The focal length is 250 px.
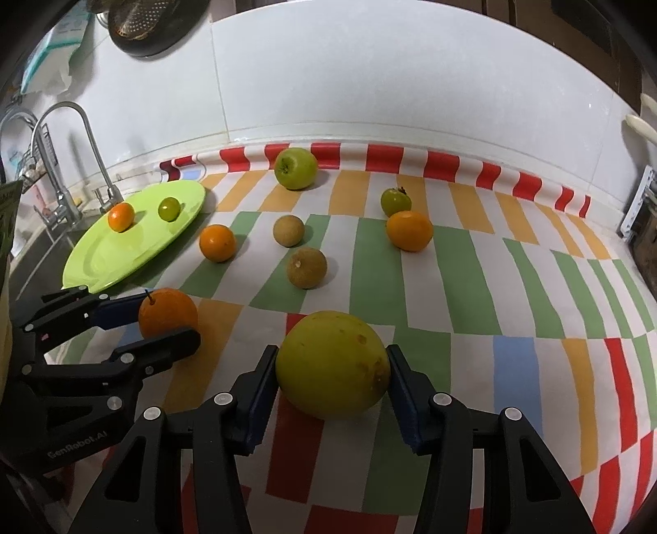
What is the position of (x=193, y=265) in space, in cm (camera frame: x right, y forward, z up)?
(-12.1, 19.8, 1.5)

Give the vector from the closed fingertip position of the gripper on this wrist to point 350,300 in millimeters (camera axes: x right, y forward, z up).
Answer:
(11, 38, 24)

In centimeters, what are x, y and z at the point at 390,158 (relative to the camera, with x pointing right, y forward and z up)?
(7.2, 28.0, 15.3)

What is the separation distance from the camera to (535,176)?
239 millimetres

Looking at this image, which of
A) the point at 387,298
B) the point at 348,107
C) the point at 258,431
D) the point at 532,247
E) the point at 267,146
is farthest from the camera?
the point at 267,146

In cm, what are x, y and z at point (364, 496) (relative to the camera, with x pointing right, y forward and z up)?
(1.5, 8.8, -10.2)

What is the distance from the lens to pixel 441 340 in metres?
0.144

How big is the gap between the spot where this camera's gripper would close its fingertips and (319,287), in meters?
0.058

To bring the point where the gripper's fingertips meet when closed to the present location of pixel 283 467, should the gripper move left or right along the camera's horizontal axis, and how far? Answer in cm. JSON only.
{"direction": "left", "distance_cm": 2.5}

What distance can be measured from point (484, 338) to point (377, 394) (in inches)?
3.78

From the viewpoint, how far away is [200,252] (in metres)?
0.210

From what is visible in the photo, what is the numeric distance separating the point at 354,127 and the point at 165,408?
346 millimetres

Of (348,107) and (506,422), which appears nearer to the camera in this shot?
(506,422)

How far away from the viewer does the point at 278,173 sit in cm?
25.8

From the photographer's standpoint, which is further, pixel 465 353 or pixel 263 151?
pixel 263 151

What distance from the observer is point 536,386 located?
0.113 m

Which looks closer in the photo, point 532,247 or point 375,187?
point 532,247

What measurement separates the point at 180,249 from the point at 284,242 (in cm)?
11.2

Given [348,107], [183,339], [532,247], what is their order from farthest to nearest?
[348,107]
[532,247]
[183,339]

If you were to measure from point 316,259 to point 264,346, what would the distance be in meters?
0.064

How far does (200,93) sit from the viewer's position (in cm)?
25.3

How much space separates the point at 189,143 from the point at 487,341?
0.464 metres

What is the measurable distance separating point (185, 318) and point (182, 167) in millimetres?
334

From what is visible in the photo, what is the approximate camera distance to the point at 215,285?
0.595ft

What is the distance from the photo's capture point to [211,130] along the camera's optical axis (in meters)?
0.303

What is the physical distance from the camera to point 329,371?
8.8 cm

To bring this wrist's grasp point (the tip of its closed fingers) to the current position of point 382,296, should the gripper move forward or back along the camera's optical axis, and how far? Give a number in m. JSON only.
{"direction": "forward", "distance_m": 0.039}
